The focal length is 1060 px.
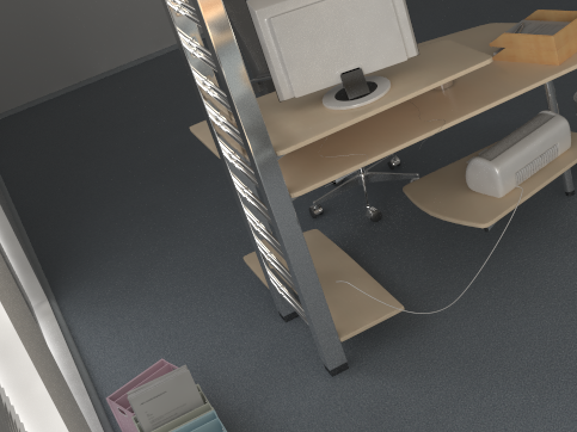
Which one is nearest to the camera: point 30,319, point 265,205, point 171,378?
point 30,319

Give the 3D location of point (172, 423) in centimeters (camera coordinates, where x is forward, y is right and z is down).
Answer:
(355, -38, 68)

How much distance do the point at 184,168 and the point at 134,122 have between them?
3.39ft

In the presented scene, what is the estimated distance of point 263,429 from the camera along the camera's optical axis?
3681 millimetres

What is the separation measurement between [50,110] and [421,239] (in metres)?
3.83

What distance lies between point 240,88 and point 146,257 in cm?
195

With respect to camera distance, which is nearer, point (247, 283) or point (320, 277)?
point (320, 277)

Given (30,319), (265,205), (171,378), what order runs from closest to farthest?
1. (30,319)
2. (171,378)
3. (265,205)

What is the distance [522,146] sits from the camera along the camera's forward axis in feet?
13.1

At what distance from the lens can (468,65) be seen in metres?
3.60

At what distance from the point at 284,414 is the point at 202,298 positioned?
3.31 ft

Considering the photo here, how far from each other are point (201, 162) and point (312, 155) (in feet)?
7.39

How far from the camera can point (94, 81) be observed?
779cm

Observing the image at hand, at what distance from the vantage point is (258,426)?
3.70m

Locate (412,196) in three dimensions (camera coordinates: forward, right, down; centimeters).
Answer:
(422, 50, -8)

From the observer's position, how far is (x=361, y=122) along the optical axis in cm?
385

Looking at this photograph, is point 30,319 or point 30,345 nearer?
point 30,345

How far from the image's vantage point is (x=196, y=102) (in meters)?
6.79

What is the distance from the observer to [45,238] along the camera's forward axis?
5641 millimetres

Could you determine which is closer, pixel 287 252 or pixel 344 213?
pixel 287 252

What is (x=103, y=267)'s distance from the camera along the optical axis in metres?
5.14

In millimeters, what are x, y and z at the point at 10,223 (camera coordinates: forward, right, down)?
(4803, -1210, 34)

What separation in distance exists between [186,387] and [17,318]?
60.3 inches
